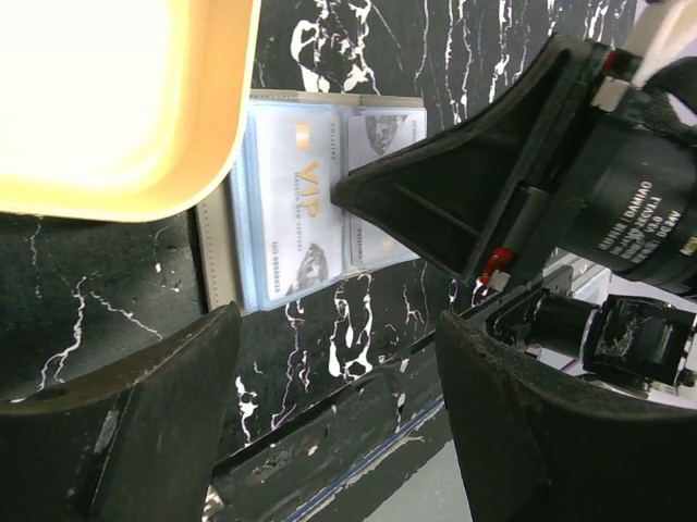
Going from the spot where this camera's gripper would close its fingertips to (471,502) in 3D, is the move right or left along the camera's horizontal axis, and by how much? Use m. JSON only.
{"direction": "right", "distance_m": 0.035}

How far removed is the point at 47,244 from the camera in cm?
15.1

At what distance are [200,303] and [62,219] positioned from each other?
0.067 meters

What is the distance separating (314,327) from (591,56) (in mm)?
183

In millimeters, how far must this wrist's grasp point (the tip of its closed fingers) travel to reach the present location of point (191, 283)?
79

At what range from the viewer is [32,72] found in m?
0.134

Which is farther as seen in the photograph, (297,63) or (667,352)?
(667,352)

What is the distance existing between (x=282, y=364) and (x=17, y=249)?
0.138 metres

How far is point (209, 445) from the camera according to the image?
117 mm

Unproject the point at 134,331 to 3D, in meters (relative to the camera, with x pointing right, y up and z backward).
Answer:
(-0.087, -0.028, -0.179)

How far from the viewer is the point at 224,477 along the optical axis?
23.0 cm

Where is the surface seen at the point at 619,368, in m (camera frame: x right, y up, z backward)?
(0.252, -0.094, -0.383)

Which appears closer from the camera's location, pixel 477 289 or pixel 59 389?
pixel 59 389

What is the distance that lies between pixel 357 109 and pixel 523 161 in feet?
0.339

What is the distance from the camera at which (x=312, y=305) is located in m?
0.246

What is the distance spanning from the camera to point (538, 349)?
0.480 metres

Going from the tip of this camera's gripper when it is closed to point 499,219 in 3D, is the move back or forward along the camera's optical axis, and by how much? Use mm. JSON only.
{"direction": "forward", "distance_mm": 23}

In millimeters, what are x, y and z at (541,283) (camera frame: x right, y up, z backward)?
(228, -22, -482)

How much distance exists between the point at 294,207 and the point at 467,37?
0.195 meters

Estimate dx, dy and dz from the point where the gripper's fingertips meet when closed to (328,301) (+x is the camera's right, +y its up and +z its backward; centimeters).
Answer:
(-0.5, -0.3, -10.6)

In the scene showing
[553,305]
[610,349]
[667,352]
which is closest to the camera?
[667,352]

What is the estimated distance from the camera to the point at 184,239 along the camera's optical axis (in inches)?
7.30

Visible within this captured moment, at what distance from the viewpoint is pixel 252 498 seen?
249mm

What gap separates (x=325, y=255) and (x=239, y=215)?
5.6 cm

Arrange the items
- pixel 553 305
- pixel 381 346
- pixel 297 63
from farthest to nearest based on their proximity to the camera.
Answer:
pixel 553 305 > pixel 381 346 > pixel 297 63

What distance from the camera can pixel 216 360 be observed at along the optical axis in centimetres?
12.2

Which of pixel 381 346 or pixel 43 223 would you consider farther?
pixel 381 346
